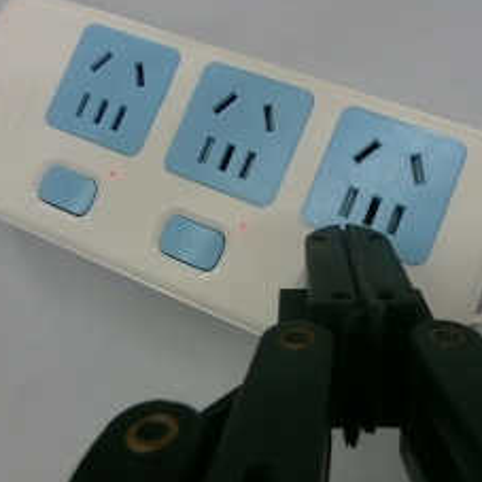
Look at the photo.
Operator: What is the depth value of the blue rocker switch at pixel (69, 190)? Answer in inches. Round it. Just the number.
Robot: 5
Operator: would the blue rocker switch at pixel (69, 190) be more than 0.87 in across
Robot: No.
